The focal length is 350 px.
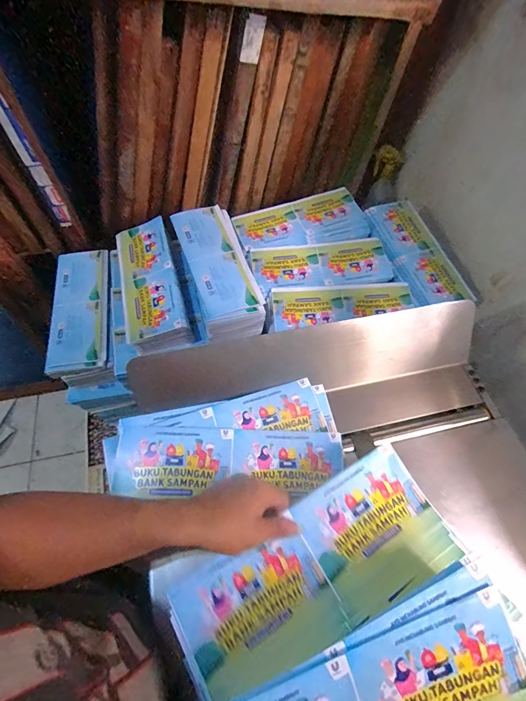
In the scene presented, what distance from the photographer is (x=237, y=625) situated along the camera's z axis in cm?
36.2

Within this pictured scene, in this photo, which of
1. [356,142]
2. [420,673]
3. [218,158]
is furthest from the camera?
[356,142]

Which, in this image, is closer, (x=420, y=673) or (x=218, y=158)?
(x=420, y=673)

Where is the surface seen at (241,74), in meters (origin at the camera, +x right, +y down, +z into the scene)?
(-0.045, -0.579, 0.734)

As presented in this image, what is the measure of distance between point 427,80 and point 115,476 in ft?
3.58

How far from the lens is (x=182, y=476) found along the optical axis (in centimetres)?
46.4

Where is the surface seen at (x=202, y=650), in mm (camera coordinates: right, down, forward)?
(-61, 302, 351)

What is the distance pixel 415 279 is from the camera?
30.61 inches

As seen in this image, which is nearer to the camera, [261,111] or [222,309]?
[222,309]

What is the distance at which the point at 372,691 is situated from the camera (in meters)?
0.30

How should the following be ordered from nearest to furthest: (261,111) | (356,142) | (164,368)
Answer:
1. (164,368)
2. (261,111)
3. (356,142)

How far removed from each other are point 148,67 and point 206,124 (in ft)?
0.54

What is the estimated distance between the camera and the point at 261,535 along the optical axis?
1.212 ft

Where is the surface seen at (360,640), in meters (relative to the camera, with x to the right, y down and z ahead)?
(0.087, 0.257, 0.310)

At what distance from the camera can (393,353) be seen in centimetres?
55.6

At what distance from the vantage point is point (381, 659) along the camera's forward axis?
308 millimetres

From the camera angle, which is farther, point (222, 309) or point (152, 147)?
point (152, 147)

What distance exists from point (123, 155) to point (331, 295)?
57.2 centimetres

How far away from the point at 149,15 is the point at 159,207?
40.6 centimetres

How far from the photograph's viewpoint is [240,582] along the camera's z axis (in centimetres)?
37.8

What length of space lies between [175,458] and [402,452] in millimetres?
320

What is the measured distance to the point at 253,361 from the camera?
1.784 ft

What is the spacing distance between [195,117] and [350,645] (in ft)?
3.16
